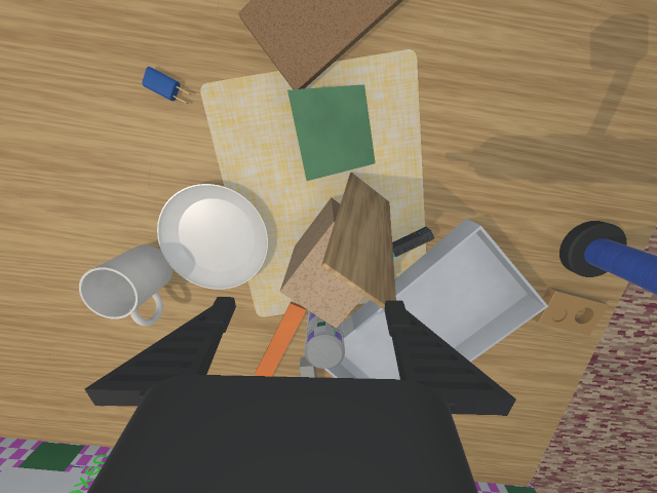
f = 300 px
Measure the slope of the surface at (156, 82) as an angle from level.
0°.
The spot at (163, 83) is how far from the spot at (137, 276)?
10.3 in.
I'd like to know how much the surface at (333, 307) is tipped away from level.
0°.
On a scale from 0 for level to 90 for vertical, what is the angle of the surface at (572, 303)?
0°.
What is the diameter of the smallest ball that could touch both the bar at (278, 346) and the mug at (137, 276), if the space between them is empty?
7.2 in.
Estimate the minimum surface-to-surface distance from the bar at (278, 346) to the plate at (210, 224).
3.1 in.
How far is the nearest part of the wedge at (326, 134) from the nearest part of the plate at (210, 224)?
3.6 in.
